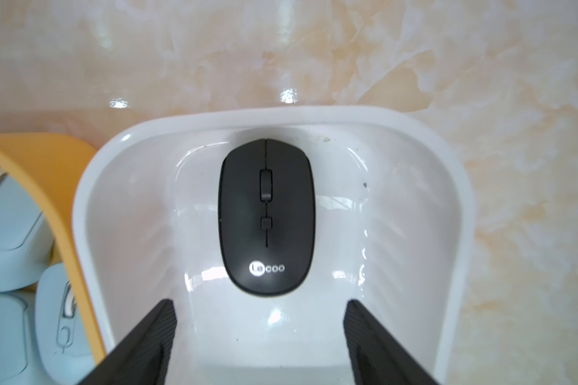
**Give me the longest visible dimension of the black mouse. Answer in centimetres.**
8.6 centimeters

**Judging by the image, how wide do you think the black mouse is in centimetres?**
5.5 centimeters

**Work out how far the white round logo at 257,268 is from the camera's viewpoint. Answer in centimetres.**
13.8 centimeters

